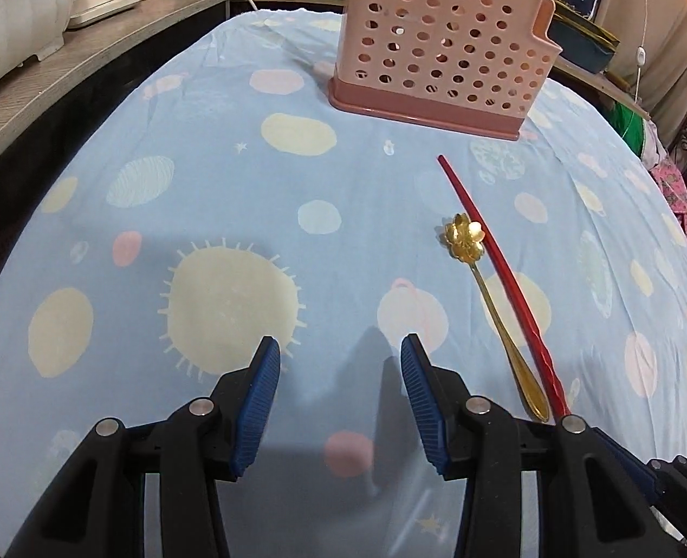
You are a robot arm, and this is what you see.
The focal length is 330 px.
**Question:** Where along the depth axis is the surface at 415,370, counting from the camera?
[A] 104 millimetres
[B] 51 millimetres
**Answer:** A

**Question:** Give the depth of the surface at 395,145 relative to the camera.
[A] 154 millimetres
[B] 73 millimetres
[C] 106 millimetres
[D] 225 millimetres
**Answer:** D

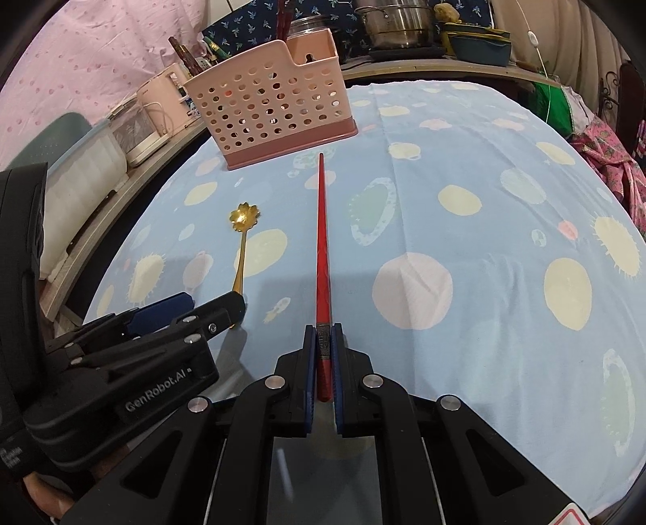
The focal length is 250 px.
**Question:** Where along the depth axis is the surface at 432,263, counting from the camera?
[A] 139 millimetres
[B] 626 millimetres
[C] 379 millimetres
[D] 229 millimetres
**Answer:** A

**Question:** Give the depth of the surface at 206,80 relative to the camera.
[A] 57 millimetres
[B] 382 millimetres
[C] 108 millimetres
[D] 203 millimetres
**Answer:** D

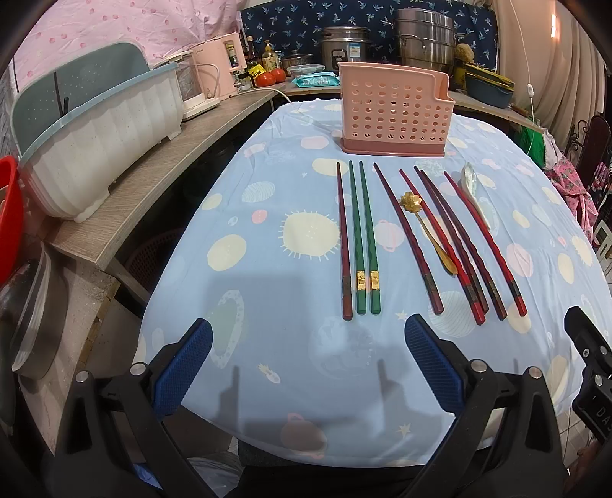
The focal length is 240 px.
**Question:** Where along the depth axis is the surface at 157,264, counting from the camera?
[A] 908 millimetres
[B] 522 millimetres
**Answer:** B

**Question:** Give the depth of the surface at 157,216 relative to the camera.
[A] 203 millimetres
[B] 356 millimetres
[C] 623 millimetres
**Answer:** C

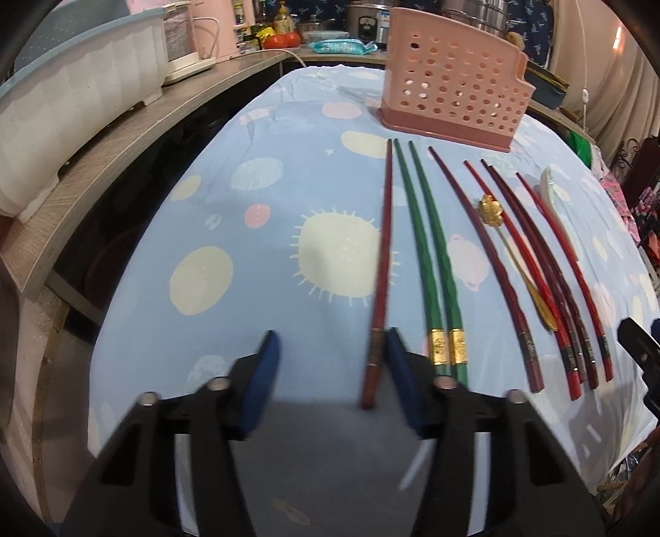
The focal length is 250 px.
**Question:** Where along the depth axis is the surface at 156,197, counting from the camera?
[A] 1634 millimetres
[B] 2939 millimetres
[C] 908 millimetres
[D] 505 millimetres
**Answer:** D

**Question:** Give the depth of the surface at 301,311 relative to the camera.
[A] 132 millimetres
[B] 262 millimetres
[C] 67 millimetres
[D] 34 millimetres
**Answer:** A

